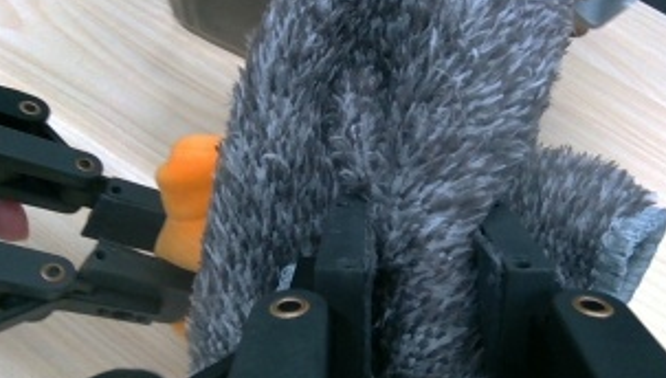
closest to lens, pixel (47, 168) or the fuzzy grey cloth @ (403, 78): fuzzy grey cloth @ (403, 78)
camera proximity pixel (181, 62) vs pixel (117, 282): pixel (117, 282)
camera proximity pixel (220, 187) vs pixel (47, 80): pixel (220, 187)
sensor-to-pixel (519, 346) distance (mm): 74
